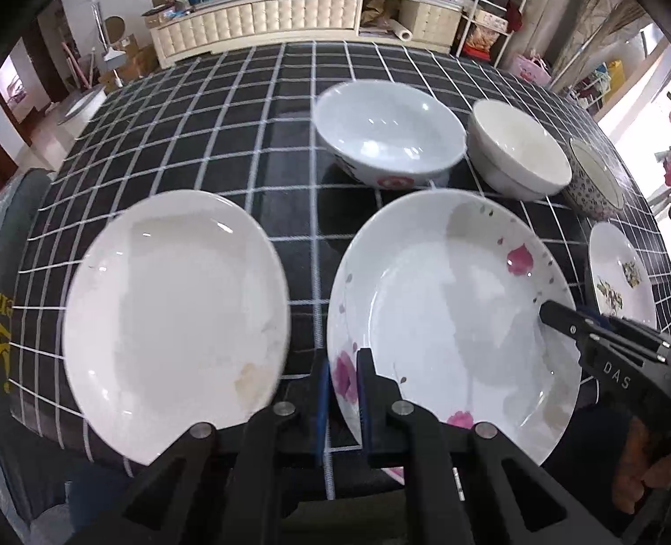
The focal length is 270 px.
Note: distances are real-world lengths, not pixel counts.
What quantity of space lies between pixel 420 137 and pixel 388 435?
216 millimetres

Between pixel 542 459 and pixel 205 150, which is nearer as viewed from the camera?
pixel 542 459

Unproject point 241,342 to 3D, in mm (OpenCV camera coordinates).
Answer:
(-55, 40, 148)

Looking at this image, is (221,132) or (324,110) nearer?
(324,110)

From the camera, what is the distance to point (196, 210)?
0.158 m

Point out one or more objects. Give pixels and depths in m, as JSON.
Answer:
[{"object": "plain white plate", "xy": [173, 319], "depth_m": 0.151}]

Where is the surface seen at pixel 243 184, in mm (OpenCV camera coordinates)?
(-75, -72, 207)

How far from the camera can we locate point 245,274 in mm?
153

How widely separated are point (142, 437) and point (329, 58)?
47.0cm

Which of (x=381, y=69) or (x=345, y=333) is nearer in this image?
(x=345, y=333)

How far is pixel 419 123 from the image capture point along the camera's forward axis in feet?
0.650

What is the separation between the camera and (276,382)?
0.127 metres

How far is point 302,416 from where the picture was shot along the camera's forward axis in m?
0.074

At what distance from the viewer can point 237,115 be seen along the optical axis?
244mm

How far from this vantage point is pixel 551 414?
125 mm

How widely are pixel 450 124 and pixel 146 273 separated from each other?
0.824ft

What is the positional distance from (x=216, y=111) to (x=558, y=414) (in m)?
0.424

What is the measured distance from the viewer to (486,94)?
30.3cm
